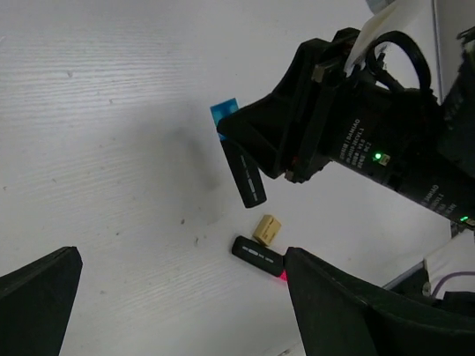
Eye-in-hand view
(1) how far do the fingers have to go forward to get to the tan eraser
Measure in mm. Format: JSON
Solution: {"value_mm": 163}
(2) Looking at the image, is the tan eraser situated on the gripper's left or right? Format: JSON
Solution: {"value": "right"}
